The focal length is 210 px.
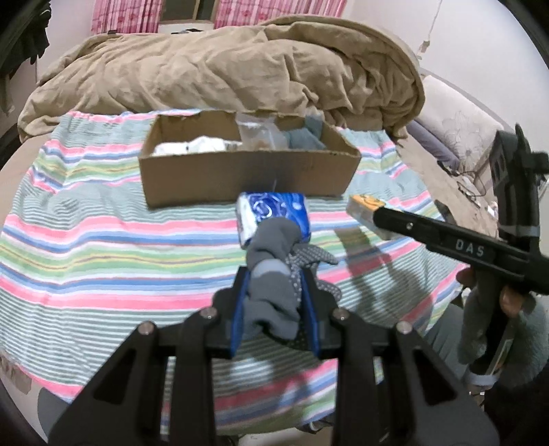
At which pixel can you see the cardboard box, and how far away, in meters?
(247, 175), 0.210 meters

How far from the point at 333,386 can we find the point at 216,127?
346 millimetres

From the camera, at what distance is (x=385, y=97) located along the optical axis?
1.478 feet

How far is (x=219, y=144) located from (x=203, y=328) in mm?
187

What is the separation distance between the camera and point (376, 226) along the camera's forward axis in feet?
0.572

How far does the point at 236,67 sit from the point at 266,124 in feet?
0.768

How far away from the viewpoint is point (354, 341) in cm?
6.0

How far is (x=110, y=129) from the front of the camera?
0.263m

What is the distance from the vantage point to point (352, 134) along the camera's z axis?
1.485 ft

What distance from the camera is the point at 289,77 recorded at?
39.2cm

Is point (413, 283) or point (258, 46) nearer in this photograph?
point (413, 283)

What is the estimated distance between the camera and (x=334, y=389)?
0.493ft

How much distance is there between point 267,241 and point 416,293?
241mm

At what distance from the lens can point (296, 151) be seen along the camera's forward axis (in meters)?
0.203

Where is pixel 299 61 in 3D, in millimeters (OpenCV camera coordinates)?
(60, -369, 379)

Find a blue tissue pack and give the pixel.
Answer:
(275, 213)

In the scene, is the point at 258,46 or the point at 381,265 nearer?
the point at 381,265

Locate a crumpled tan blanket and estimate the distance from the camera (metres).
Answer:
(223, 69), 0.345 metres

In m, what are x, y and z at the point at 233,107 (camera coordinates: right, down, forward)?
(-0.082, -0.238, 0.386)

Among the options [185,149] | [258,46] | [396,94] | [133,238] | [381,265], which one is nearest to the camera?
[133,238]
